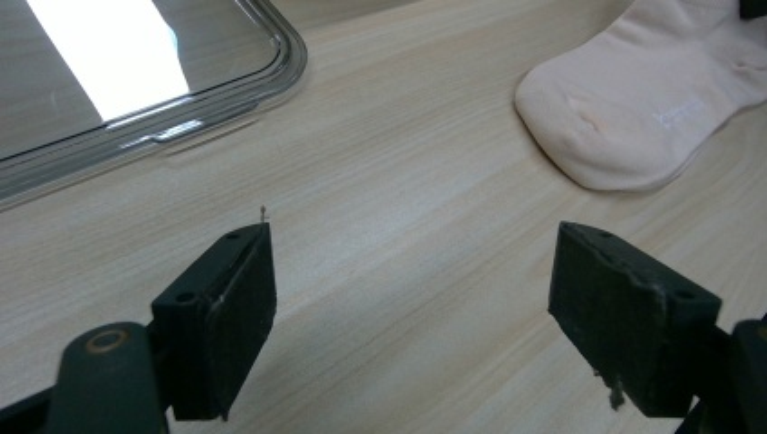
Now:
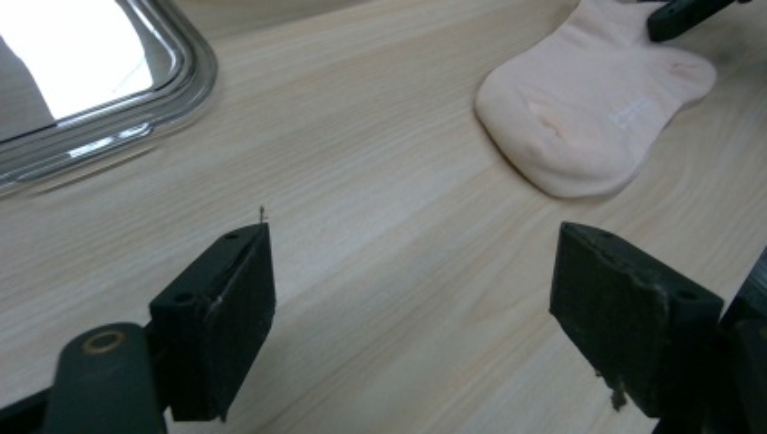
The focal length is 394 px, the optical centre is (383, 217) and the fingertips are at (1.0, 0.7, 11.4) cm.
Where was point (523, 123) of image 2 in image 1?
[561, 117]
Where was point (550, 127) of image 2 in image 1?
[589, 122]
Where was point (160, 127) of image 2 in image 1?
[263, 102]
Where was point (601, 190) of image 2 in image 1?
[637, 185]
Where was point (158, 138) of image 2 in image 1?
[260, 112]
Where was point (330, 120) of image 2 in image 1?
[403, 100]
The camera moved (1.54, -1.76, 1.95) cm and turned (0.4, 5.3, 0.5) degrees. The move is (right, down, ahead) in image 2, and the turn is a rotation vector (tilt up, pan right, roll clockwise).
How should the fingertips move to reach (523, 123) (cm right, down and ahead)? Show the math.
In image 1: (561, 117)
Lens distortion: small
Corrected for the turn = (561, 117) rotated by (-0.4, -5.3, -0.5) degrees = (518, 122)
Shift in x = 518 - 523 = -5 px, too small to triangulate
Depth by eye ~ 19.3 cm
Right of the camera = (x - centre x) * depth / focal length = (523 - 383) * 19.3 / 394 = 6.9 cm
Down from the camera = (y - centre y) * depth / focal length = (123 - 217) * 19.3 / 394 = -4.6 cm
Offset = (right, down, depth) - fingertips = (6.9, -4.6, 19.3) - (1.0, 0.7, 11.4) = (5.9, -5.3, 7.9) cm
If I closed now, would that point be between the fingertips? no
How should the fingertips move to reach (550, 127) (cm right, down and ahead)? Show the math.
In image 1: (589, 122)
Lens distortion: small
Corrected for the turn = (589, 122) rotated by (-0.4, -5.3, -0.5) degrees = (544, 127)
Shift in x = 544 - 550 = -6 px, too small to triangulate
Depth by eye ~ 19.7 cm
Right of the camera = (x - centre x) * depth / focal length = (550 - 383) * 19.7 / 394 = 8.3 cm
Down from the camera = (y - centre y) * depth / focal length = (127 - 217) * 19.7 / 394 = -4.5 cm
Offset = (right, down, depth) - fingertips = (8.3, -4.5, 19.7) - (1.0, 0.7, 11.4) = (7.3, -5.2, 8.3) cm
If I closed now, would that point be between the fingertips? no
